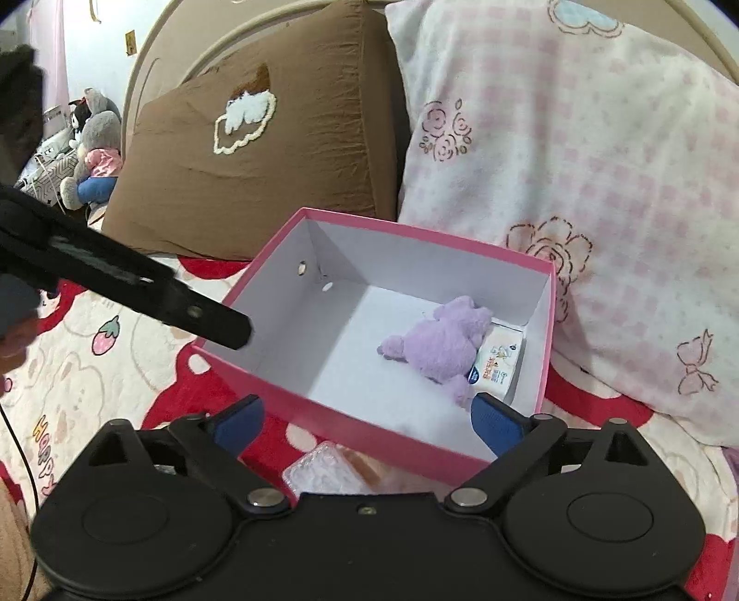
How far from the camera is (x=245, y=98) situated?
0.386m

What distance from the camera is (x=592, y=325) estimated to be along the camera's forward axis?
0.308 meters

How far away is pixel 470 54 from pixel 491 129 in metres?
0.080

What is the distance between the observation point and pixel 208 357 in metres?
0.274

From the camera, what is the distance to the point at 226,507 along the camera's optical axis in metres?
0.052

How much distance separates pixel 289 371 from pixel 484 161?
306mm

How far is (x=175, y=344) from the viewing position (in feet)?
1.373

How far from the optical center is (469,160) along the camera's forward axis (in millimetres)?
314

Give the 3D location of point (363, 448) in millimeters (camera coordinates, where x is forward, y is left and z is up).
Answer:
(289, 3, -113)

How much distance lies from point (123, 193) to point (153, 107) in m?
0.224

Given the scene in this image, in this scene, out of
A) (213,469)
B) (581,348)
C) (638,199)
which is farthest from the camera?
(581,348)

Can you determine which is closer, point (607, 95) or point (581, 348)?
point (607, 95)

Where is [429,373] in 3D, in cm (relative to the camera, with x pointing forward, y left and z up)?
(33.4, -6.2, -5.3)

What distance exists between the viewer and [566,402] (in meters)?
0.315

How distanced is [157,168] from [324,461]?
0.557 m

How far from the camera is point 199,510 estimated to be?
1.97 inches

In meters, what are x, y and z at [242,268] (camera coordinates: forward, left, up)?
(0.489, 0.186, 0.077)

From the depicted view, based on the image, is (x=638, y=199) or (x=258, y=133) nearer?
(x=638, y=199)

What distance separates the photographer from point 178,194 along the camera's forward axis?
1.559 ft

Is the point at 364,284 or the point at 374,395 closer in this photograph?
the point at 374,395

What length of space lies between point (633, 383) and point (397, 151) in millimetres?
398

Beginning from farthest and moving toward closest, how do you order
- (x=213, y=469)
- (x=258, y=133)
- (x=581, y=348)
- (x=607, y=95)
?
1. (x=258, y=133)
2. (x=581, y=348)
3. (x=607, y=95)
4. (x=213, y=469)

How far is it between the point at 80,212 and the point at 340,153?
1.153m
